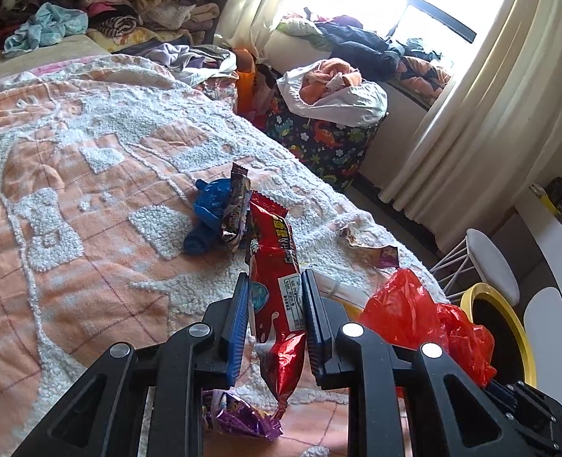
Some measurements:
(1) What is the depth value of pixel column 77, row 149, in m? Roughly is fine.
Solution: 0.22 meters.
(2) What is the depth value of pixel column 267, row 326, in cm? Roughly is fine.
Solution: 10 centimeters.
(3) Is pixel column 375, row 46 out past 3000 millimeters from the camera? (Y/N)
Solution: N.
